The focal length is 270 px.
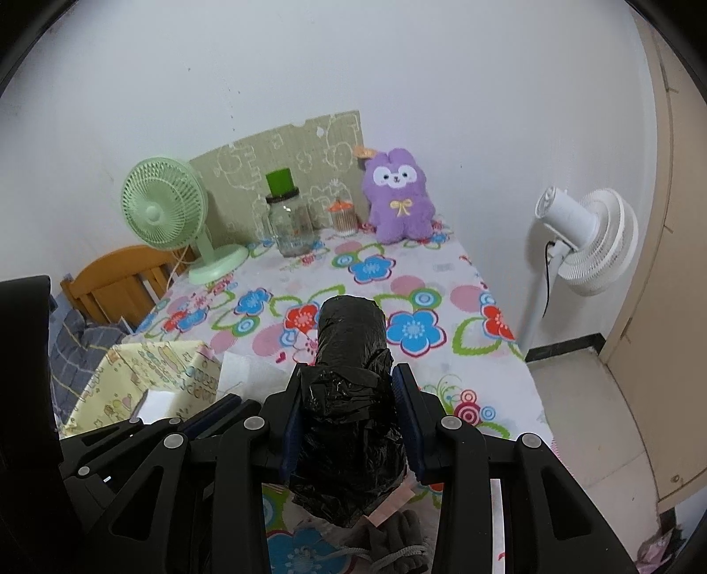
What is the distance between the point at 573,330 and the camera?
0.90 m

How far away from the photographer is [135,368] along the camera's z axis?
290 mm

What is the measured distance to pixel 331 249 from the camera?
0.58 meters

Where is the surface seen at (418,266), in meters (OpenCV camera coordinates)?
(0.118, -0.062, 0.462)

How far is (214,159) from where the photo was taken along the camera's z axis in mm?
573

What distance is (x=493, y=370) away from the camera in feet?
0.88

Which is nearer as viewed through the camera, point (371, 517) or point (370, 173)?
point (371, 517)

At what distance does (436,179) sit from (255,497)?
692 millimetres

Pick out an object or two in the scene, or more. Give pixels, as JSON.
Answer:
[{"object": "white fan", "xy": [587, 240]}]

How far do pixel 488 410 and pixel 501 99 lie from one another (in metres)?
0.68

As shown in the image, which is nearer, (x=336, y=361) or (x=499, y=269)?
(x=336, y=361)

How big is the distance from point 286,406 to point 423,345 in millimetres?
259

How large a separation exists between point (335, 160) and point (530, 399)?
61.3 cm

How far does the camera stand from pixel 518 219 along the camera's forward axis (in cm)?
64.0

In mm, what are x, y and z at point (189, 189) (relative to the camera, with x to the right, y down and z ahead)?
(-313, -220, 428)

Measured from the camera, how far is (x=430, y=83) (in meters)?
0.45

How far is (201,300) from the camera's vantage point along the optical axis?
52.0 cm

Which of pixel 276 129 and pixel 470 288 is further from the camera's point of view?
pixel 276 129
